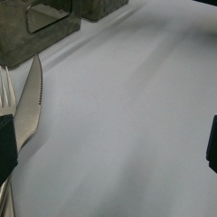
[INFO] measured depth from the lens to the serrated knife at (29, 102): 6.7 inches
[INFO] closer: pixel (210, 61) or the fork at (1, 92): The fork at (1, 92)
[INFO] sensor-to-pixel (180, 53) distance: 12.1 inches
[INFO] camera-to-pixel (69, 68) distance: 9.4 inches
